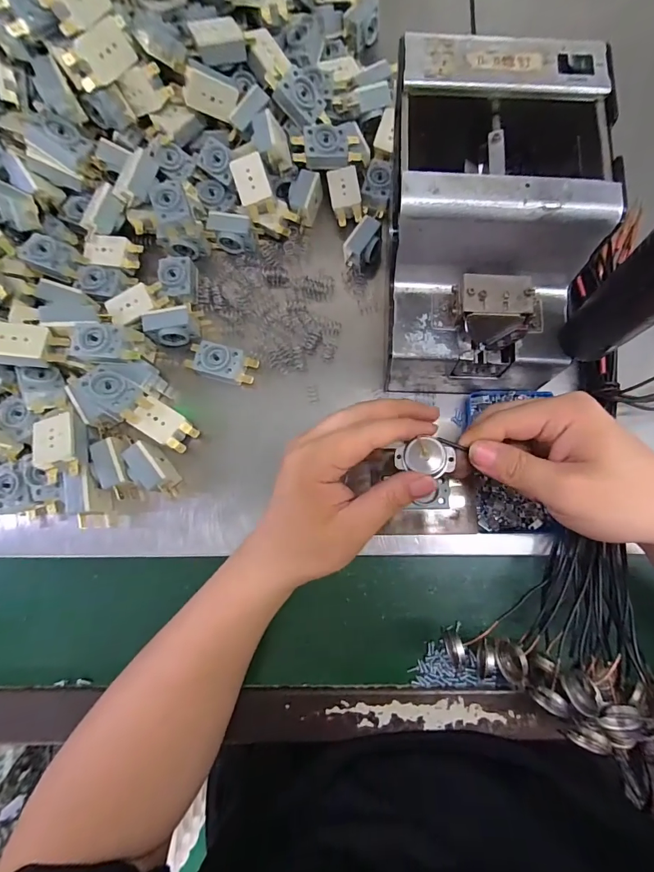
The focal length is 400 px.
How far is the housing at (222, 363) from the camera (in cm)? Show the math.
Endpoints: (191, 348), (259, 367)
True size ~ 5.9 cm
Size in pixels = sqrt((259 - 191)**2 + (367 - 348)**2) = 71 px
Depth = focal length * true size / size in pixels = 400 * 5.9 / 71 = 33.2 cm
